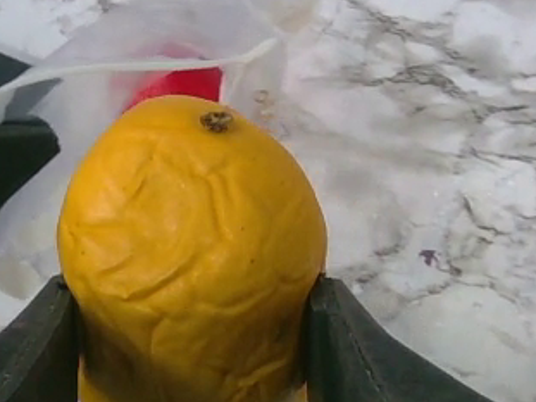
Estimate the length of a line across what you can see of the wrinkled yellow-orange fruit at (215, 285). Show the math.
Physical span ≈ 4.8 cm
Edges: (59, 263), (308, 299)
Span in pixels = √((308 − 59)² + (299 − 263)²) = 252 px
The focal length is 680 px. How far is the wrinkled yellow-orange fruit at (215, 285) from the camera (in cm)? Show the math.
Distance = focal length × physical span ÷ span in pixels = 680 × 4.8 ÷ 252 = 13.0 cm
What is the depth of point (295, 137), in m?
0.430
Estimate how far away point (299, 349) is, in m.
0.137
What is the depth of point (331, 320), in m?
0.114
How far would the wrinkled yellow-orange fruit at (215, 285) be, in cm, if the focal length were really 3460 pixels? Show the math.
Distance = focal length × physical span ÷ span in pixels = 3460 × 4.8 ÷ 252 = 65.9 cm
